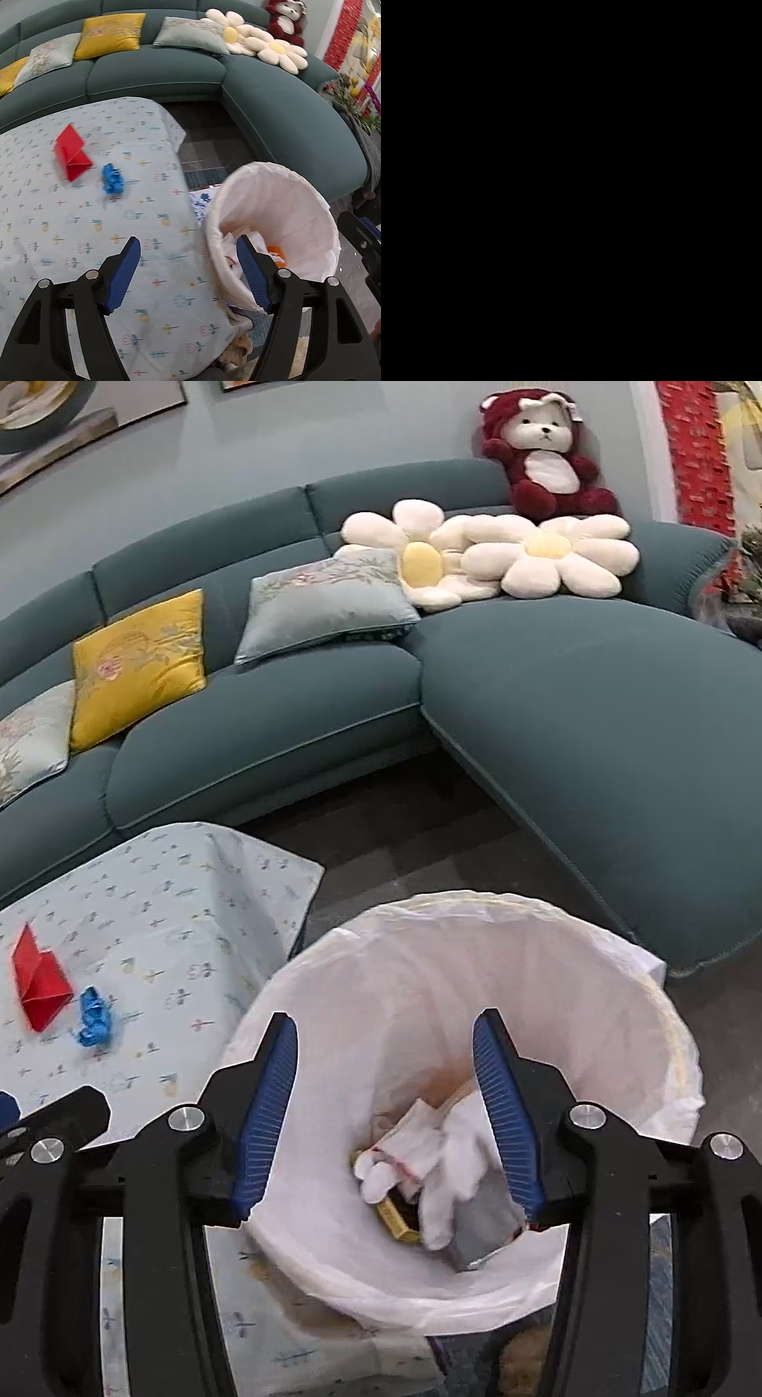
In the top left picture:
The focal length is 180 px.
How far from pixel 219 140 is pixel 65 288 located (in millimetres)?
1038

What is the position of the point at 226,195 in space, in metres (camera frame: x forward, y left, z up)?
(0.251, -0.050, -0.006)

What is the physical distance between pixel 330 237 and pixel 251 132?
1.779 feet

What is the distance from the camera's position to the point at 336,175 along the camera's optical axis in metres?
0.467

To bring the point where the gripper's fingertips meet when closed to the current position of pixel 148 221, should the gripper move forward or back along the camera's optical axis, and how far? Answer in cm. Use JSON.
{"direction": "forward", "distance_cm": 11.3}

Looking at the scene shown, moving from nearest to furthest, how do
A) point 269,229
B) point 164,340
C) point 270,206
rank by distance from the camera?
point 164,340, point 270,206, point 269,229

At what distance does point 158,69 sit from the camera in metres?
0.699

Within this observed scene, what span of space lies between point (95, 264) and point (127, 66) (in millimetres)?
842

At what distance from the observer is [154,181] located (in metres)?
0.280

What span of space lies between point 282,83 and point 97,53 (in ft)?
3.346

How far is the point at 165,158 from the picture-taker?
1.010 ft

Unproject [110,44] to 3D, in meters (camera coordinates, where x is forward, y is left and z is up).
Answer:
(0.678, 0.441, 0.805)

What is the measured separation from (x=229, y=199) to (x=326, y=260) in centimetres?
20.7

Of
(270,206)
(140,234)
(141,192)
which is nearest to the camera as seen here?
(140,234)

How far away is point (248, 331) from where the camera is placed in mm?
235

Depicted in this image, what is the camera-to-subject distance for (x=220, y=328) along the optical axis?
6.96 inches

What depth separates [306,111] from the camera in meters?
0.600

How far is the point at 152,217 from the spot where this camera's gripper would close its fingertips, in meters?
0.127

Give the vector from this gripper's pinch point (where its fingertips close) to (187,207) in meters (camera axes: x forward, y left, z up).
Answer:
(0.134, 0.002, 0.011)

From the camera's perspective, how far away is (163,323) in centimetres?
17.3

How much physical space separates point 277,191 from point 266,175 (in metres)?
0.059

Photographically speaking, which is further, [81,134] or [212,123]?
[212,123]

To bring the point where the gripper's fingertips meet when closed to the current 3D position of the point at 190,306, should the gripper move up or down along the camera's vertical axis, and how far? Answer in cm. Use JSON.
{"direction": "down", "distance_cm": 10.8}

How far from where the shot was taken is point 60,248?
7.83 inches

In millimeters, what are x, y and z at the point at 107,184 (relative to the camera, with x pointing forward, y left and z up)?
(252, 126, 9)

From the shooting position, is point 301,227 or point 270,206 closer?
point 301,227
